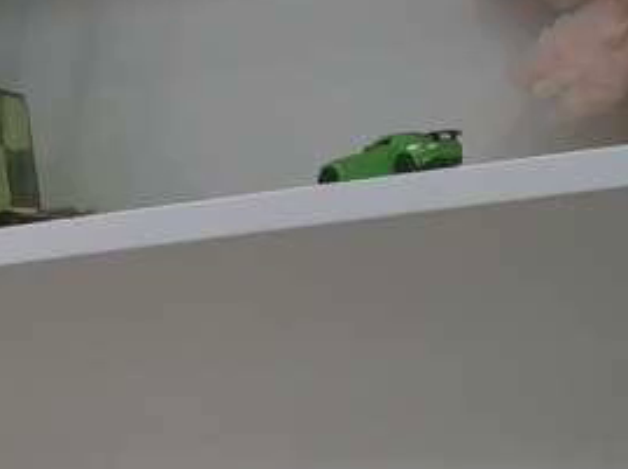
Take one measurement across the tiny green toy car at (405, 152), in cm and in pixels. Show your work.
Physical size ≈ 7.6 cm
Opposite edges: (323, 165), (461, 144)
Apparent size = sqrt((461 - 323)^2 + (165 - 144)^2) = 140 px
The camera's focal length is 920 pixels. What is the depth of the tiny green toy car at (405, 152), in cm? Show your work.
Depth = focal length * physical size / apparent size = 920 * 7.6 / 140 = 49.9 cm
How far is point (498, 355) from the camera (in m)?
0.658
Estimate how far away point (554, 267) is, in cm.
64.4
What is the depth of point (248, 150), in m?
0.659
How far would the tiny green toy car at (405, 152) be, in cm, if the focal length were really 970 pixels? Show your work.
Depth = focal length * physical size / apparent size = 970 * 7.6 / 140 = 52.7 cm
